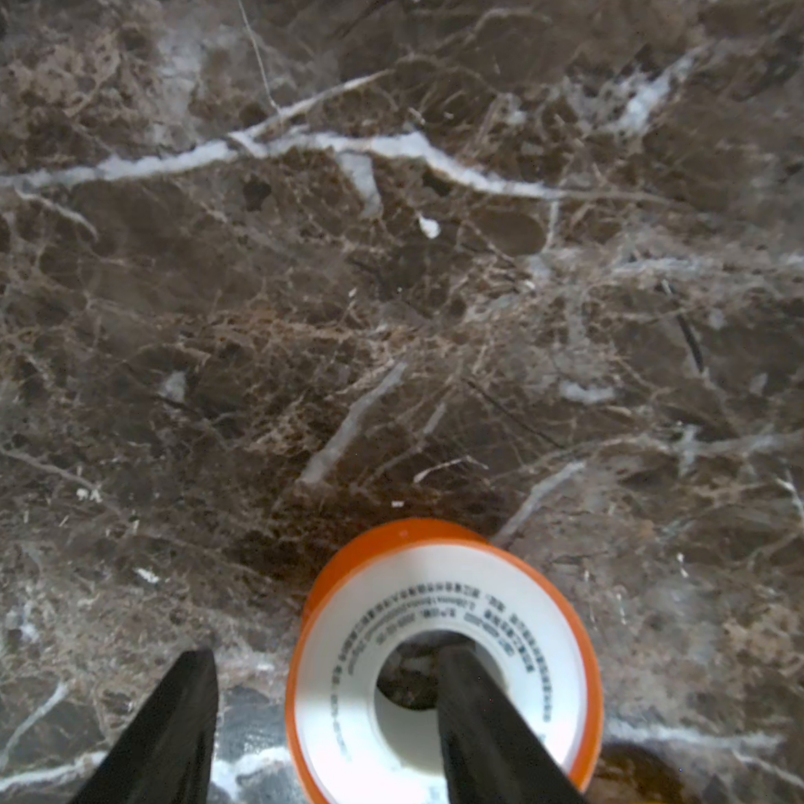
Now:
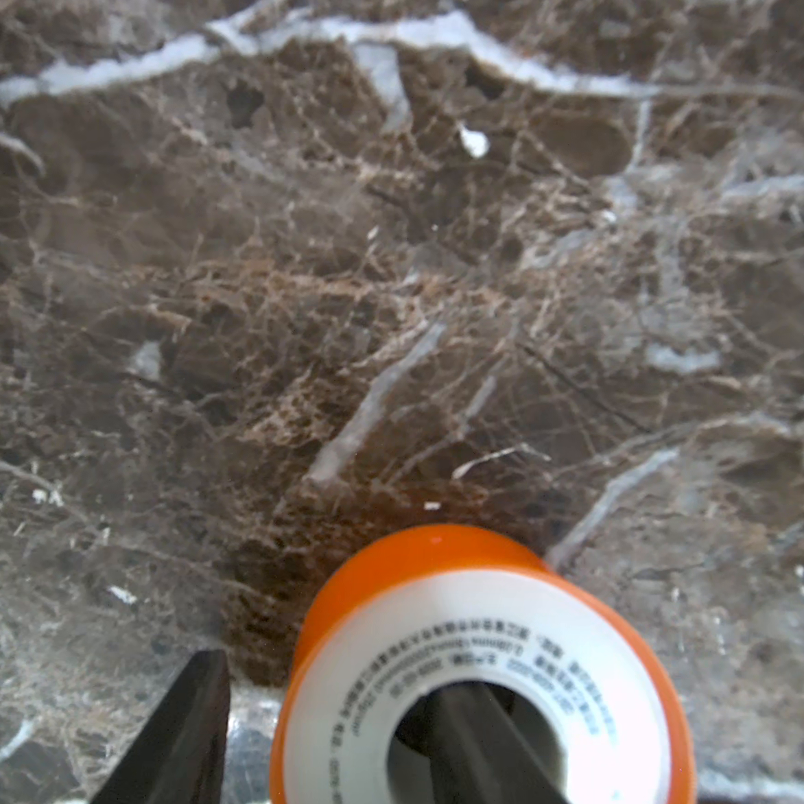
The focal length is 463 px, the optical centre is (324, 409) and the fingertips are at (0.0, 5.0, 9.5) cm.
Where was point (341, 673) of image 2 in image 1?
[339, 626]
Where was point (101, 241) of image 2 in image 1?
[141, 293]
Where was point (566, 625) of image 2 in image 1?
[508, 588]
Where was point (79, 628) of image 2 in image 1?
[110, 603]
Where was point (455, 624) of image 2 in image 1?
[424, 586]
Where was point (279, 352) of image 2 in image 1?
[279, 381]
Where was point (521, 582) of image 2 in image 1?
[474, 554]
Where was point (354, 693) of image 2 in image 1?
[349, 642]
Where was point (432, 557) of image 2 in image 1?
[405, 538]
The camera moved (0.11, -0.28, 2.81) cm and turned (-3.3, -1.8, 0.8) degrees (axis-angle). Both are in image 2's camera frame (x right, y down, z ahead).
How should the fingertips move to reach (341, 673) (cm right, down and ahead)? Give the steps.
Same point in image 1: (339, 626)
Lens distortion: small
Without the rotation = (339, 626) rotated by (3.3, 1.8, -0.8) degrees = (356, 594)
Parallax in y = 594 - 673 = -79 px
Pixels from centre = 594 - 409 = 185 px
Depth = (focal length * move down - pixels from centre * move ahead) / parallax = (463 * (-0.28) - 185 * 2.81) / (-79) = (-129.64 - 519.85) / (-79) = -649.49 / (-79) = 8.2 cm
Right of the camera ~ 0.3 cm
Down from the camera ~ 4.4 cm
Offset = (right, down, depth) - fingertips = (0.3, 4.4, 8.2) - (0.0, 5.0, 9.5) = (0.3, -0.6, -1.3) cm
Between the fingers? maybe
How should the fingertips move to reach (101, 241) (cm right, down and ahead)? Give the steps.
Same point in image 1: (141, 293)
Lens distortion: small
Without the rotation = (141, 293) rotated by (3.3, 1.8, -0.8) degrees = (153, 268)
Parallax in x = 153 - 101 = 52 px
Pixels from centre = 153 - 324 = -171 px
Depth = (focal length * move right - pixels from centre * move ahead) / parallax = (463 * 0.11 - (-171) * 2.81) / 52 = (50.93 - (-480.51)) / 52 = 531.44 / 52 = 10.2 cm
Right of the camera ~ -4.9 cm
Down from the camera ~ -3.5 cm
Offset = (right, down, depth) - fingertips = (-4.9, -3.5, 10.2) - (0.0, 5.0, 9.5) = (-4.9, -8.5, 0.7) cm
Between the fingers? no
